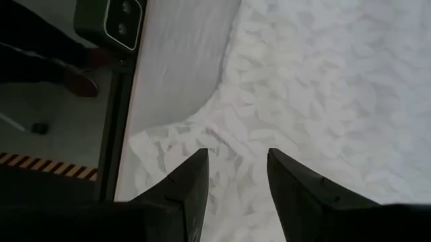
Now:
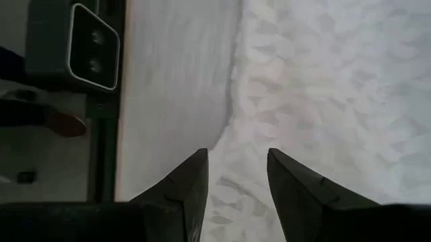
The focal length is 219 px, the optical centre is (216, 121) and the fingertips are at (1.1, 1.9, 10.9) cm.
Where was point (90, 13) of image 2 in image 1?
out of view
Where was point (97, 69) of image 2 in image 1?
[124, 32]
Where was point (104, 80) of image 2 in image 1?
[128, 41]
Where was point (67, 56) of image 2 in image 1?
[105, 19]
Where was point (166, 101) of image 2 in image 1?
[172, 65]
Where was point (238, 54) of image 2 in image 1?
[232, 34]
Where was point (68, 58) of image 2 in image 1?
[105, 20]
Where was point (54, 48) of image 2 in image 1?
[96, 12]
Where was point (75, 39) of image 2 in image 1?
[111, 7]
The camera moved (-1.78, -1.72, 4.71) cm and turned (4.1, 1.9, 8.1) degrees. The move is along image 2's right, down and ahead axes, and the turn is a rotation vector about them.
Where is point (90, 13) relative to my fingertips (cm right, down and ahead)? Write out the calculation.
Same point in image 1: out of view, so can't triangulate
Estimated depth ≈ 13.1 cm
Right of the camera ≈ -7.6 cm
Down from the camera ≈ -6.6 cm
Offset = (right, down, depth) - fingertips = (-7.6, -6.6, 13.1) - (1.1, 1.9, 10.9) = (-8.7, -8.5, 2.2) cm
Between the fingers? no
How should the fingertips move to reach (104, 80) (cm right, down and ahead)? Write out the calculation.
Same point in image 1: (128, 41)
Lens distortion: small
With the camera's turn undone = (128, 41) rotated by (-4.1, -1.9, -8.1) degrees = (112, 71)
Disparity in y = 71 - 80 = -9 px, too small to triangulate
Estimated depth ≈ 14.6 cm
Right of the camera = (x - centre x) × depth / focal length = (104 - 216) × 14.6 / 219 = -7.5 cm
Down from the camera = (y - centre y) × depth / focal length = (80 - 121) × 14.6 / 219 = -2.7 cm
Offset = (right, down, depth) - fingertips = (-7.5, -2.7, 14.6) - (1.1, 1.9, 10.9) = (-8.6, -4.6, 3.7) cm
Between the fingers? no
